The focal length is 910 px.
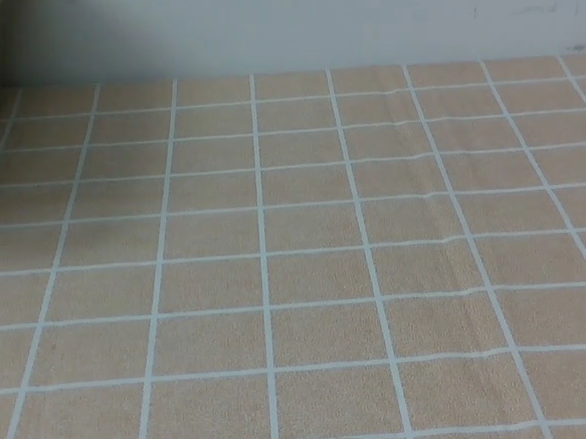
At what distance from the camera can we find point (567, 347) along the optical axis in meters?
0.356

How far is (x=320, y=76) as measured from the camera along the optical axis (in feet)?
1.911

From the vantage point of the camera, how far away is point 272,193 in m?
0.466

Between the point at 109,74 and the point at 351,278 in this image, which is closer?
the point at 351,278

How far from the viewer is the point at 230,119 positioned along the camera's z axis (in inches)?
21.20

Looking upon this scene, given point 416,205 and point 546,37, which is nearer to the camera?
point 416,205

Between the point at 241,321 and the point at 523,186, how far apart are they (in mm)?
168

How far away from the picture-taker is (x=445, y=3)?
57.2 centimetres

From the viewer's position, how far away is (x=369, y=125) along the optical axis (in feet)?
1.719

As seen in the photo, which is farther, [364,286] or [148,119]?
[148,119]

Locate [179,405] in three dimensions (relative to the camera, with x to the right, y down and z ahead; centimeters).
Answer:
(-4.3, 7.0, 34.0)

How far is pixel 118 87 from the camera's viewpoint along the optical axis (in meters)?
0.584

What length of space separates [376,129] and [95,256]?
181 millimetres

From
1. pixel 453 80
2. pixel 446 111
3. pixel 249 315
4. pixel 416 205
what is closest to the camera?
pixel 249 315

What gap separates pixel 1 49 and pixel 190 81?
11.5 cm

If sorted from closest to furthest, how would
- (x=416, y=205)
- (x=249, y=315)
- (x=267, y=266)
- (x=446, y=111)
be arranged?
(x=249, y=315) → (x=267, y=266) → (x=416, y=205) → (x=446, y=111)

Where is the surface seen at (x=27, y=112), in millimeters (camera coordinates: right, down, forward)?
(-162, -65, 561)

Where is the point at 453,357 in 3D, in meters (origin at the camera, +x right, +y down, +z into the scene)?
(0.063, 0.054, 0.354)

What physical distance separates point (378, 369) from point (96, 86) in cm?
32.0

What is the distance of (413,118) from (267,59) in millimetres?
114

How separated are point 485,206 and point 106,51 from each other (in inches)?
10.77

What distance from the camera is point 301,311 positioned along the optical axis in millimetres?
383

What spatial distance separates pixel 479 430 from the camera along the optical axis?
32.1 centimetres
